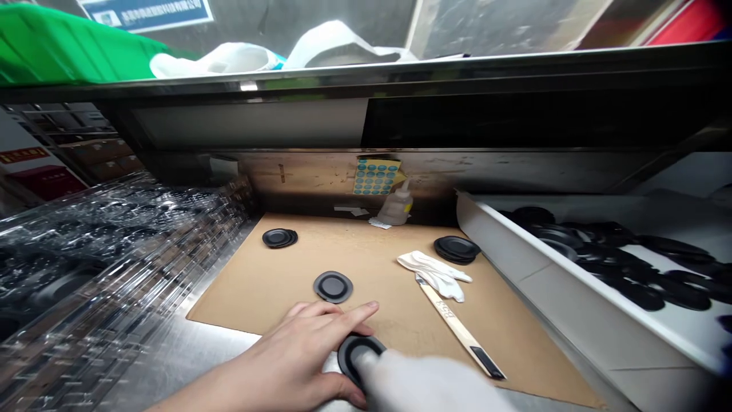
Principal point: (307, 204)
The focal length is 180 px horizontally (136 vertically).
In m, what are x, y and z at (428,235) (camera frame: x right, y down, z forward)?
(0.281, 0.095, 0.417)

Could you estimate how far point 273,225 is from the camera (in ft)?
1.531

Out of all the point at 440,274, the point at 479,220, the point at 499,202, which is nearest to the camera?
the point at 440,274

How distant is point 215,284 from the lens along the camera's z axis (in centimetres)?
32.3

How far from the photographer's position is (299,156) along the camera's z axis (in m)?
0.426

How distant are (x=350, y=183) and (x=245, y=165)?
0.913 ft

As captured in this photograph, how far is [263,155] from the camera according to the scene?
0.438m

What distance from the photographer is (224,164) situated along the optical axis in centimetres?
45.4

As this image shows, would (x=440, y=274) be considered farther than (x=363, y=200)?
No

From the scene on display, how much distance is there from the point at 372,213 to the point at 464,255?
0.217 m

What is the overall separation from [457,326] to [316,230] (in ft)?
0.996

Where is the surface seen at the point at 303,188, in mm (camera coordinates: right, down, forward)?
(-10, -58, 504)

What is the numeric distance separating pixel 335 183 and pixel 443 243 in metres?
0.286

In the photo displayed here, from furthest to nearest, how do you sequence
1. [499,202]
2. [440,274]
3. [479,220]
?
1. [499,202]
2. [479,220]
3. [440,274]

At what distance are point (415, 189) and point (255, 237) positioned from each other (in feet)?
1.388

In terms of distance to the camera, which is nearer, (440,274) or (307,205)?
(440,274)

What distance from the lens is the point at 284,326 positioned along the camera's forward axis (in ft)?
0.731

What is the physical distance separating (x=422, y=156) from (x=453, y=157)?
6.1 centimetres

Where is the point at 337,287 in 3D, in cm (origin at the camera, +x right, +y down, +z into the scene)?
(5.2, 18.5, 30.4)

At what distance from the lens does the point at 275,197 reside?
54.6 cm

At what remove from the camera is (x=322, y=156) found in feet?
1.372

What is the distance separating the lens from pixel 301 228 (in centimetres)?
45.4

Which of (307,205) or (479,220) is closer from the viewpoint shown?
(479,220)
